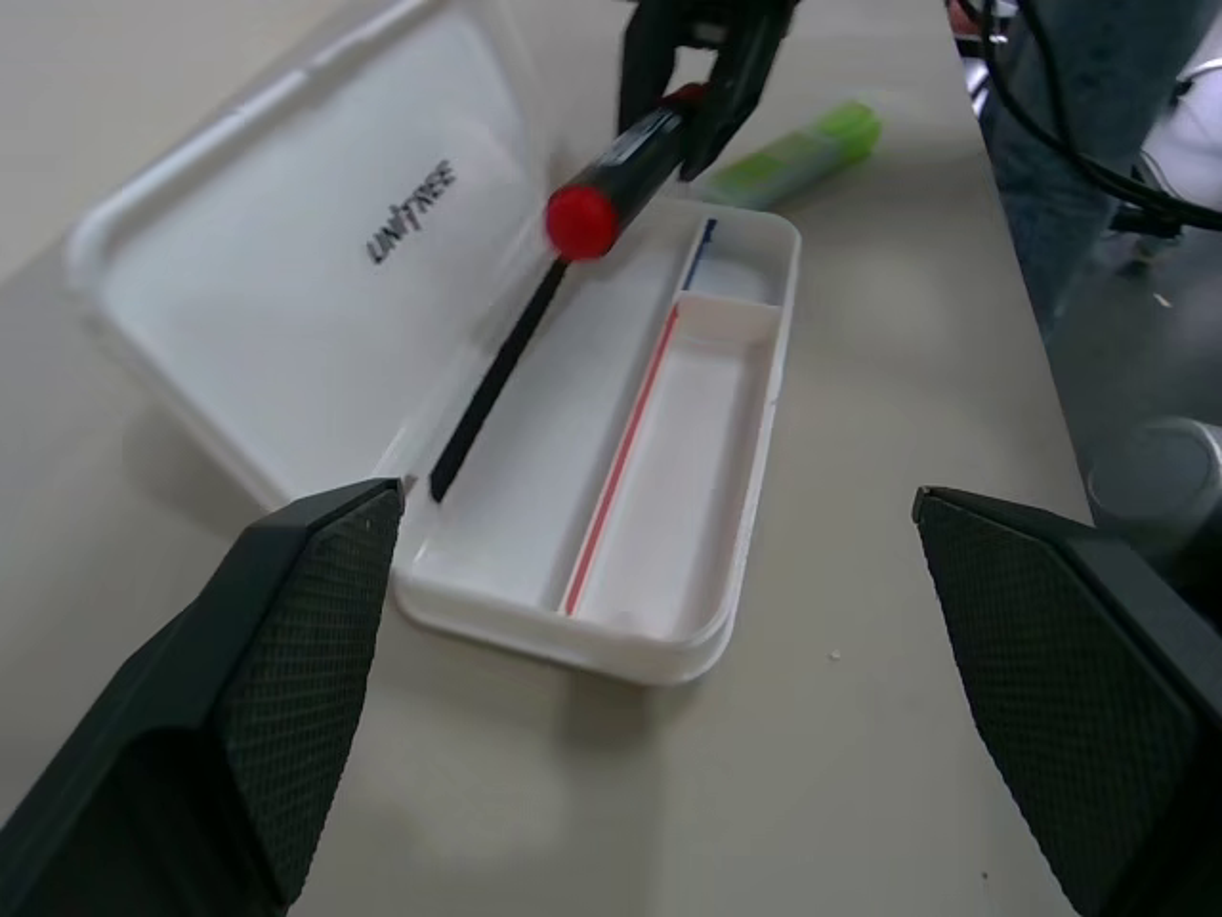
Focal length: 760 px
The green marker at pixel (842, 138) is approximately one inch in width.
